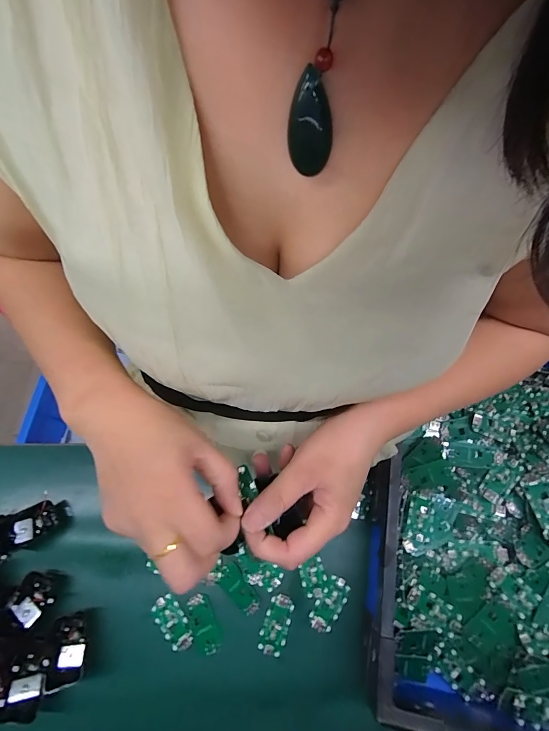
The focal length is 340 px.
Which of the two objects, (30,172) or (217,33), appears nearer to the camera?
(217,33)

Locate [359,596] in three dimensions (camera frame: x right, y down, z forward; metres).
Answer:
(0.109, 0.295, 0.433)

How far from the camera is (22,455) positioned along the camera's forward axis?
0.565 metres

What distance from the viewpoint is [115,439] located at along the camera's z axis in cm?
20.4

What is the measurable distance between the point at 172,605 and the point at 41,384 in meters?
0.559

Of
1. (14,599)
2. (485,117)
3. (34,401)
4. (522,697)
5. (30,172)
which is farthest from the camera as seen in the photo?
(34,401)

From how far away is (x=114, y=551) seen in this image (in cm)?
45.7

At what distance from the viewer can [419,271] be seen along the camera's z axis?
157 mm

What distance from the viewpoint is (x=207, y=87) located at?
0.123 m

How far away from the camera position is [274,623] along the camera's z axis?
1.399 ft

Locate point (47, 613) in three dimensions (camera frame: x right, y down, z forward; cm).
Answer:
(-28.0, 30.7, 41.9)

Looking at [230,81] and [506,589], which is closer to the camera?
[230,81]

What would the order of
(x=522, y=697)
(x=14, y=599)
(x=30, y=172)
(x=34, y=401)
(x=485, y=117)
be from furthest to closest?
1. (x=34, y=401)
2. (x=14, y=599)
3. (x=522, y=697)
4. (x=30, y=172)
5. (x=485, y=117)

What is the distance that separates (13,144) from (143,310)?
8.3 centimetres

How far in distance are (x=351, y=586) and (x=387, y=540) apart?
0.106 metres

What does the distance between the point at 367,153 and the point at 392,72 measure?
2.4 centimetres

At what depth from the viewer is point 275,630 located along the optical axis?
42.3 cm

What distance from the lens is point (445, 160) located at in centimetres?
12.4

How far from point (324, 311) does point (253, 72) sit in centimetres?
9.5

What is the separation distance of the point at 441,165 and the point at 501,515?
1.526 ft

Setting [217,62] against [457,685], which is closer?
[217,62]

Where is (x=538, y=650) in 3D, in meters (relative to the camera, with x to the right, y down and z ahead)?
(0.294, 0.317, 0.376)

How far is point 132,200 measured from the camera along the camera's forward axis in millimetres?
139
